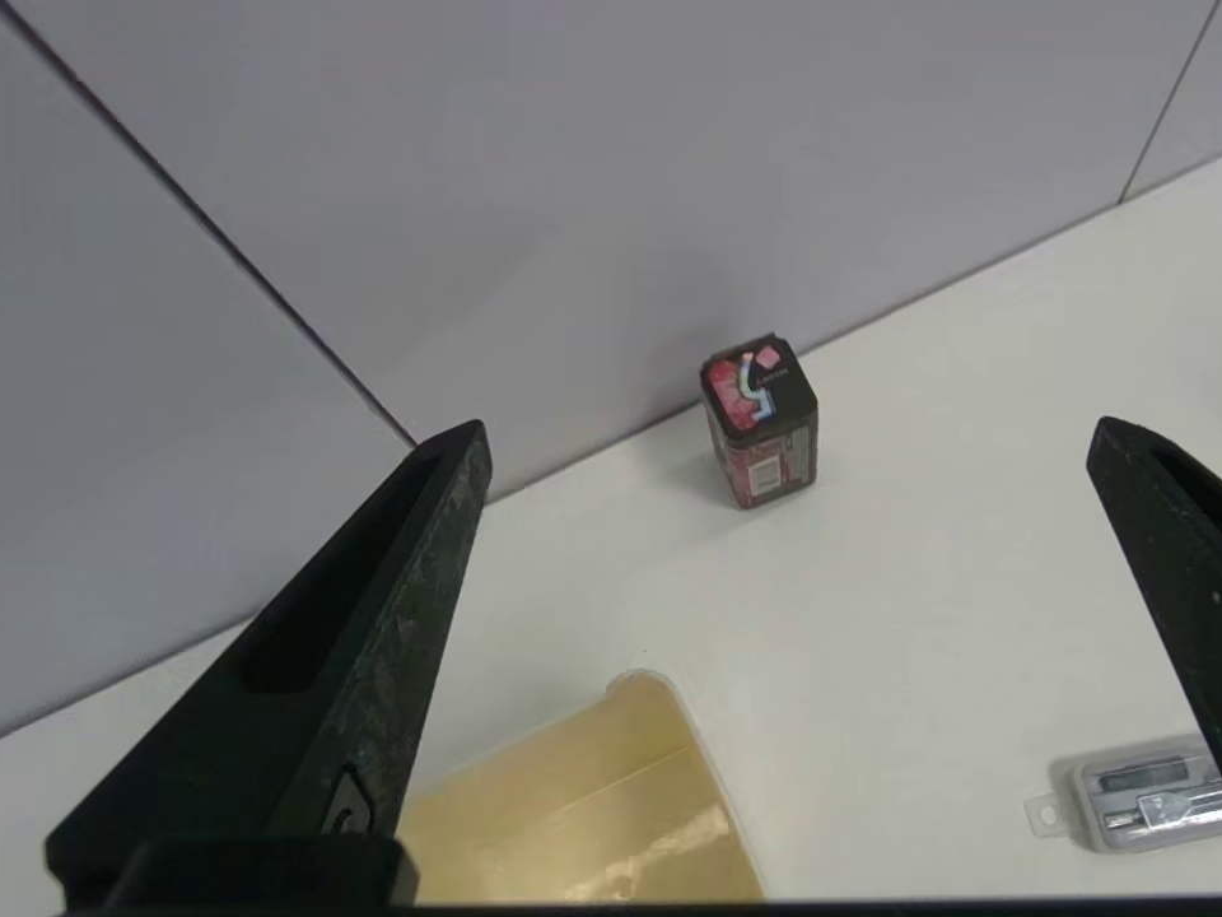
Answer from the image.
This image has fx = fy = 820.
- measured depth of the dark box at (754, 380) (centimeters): 34.7
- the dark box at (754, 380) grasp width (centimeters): 4.5
